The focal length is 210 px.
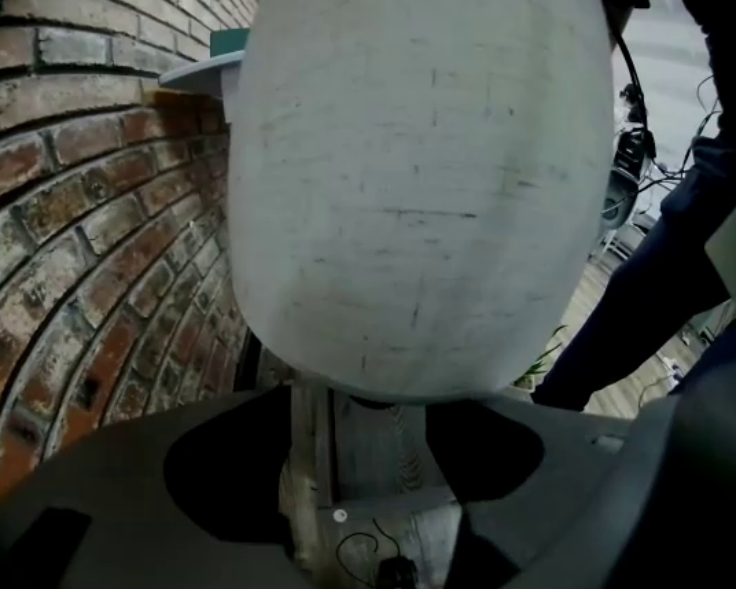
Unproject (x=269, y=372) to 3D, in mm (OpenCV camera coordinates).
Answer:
(-311, 253, 612)

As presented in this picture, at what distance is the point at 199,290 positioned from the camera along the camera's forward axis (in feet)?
1.22

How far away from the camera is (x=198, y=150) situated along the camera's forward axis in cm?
32.3

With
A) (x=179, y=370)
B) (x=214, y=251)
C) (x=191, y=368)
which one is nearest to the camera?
(x=179, y=370)

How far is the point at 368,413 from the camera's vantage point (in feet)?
0.78

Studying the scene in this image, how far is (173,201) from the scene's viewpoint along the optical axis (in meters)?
0.28

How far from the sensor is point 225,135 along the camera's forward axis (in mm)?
426

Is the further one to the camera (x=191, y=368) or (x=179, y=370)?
(x=191, y=368)

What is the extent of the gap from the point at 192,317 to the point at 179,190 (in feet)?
0.82

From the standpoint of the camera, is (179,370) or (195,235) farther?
(195,235)

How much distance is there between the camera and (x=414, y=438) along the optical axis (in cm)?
21.8

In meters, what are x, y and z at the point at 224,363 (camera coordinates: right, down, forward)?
(-0.351, 0.173, 0.443)

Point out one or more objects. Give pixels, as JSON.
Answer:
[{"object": "lampshade", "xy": [418, 162]}]

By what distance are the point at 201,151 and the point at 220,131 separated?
0.13 meters

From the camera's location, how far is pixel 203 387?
1.123 ft

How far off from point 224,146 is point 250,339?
0.58 metres

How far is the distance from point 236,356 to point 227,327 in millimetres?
94

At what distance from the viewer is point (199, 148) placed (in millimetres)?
326
